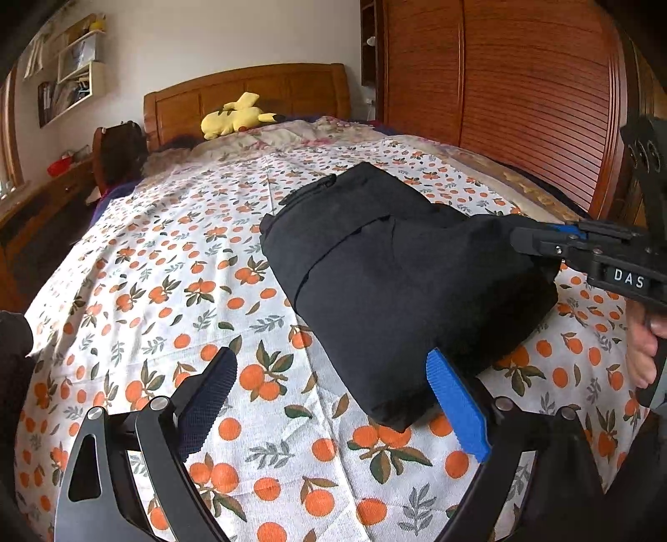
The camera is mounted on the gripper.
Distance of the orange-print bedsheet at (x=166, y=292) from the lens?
Close to 307 mm.
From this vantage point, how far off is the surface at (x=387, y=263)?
It's roughly 189 mm from the lens.
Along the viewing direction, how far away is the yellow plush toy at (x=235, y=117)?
The camera is 1257 mm from the yellow plush toy at (x=235, y=117).
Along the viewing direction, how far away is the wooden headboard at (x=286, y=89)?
The camera is 1399 mm from the wooden headboard at (x=286, y=89).
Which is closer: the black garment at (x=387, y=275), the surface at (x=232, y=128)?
The black garment at (x=387, y=275) is the nearer one.
